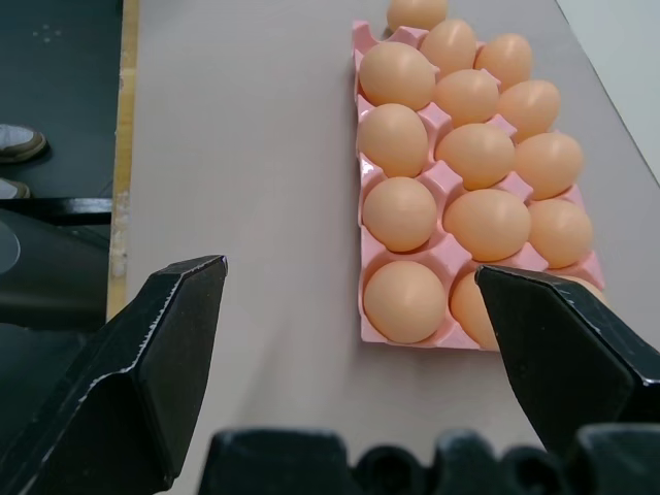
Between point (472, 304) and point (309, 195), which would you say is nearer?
point (472, 304)

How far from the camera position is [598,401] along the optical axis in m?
0.063

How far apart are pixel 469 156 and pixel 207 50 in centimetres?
19.5

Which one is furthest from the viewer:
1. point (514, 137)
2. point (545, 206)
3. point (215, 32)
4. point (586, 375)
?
point (215, 32)

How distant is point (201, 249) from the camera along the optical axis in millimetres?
220

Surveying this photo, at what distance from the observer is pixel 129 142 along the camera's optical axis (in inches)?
9.55

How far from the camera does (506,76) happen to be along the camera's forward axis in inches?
11.08

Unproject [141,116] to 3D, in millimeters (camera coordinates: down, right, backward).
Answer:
(-81, -114, -251)

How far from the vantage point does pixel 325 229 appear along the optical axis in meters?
0.240

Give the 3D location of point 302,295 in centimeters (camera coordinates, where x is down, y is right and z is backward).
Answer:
(2.6, -1.2, -21.8)

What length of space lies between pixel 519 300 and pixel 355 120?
0.221 meters

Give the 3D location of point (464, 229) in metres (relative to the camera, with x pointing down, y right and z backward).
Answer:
(-0.009, 0.072, -0.211)

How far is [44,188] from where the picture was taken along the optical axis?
1.008 m

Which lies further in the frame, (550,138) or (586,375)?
(550,138)

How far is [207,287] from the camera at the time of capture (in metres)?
0.089

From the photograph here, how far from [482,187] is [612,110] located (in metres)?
0.198

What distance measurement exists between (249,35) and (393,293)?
22.7cm

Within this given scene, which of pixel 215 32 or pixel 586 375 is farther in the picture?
pixel 215 32

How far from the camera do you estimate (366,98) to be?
252 millimetres

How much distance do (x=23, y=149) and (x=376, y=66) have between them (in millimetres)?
1104

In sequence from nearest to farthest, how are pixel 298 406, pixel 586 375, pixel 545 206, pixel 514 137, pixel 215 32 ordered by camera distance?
1. pixel 586 375
2. pixel 298 406
3. pixel 545 206
4. pixel 514 137
5. pixel 215 32

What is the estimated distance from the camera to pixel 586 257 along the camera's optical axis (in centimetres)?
22.1
